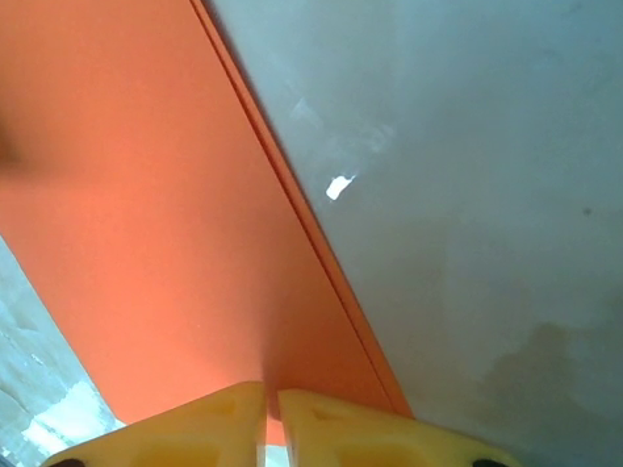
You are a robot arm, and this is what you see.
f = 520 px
farther from camera (point [72, 309] vs point [95, 8])	Point [72, 309]
Euclidean point [460, 382]–point [150, 334]	6.5 centimetres
point [150, 334] depth	10.6 centimetres
more remote of point [75, 280] and point [284, 395]	Point [75, 280]
line length point [75, 280] to point [72, 309]	1.3 centimetres
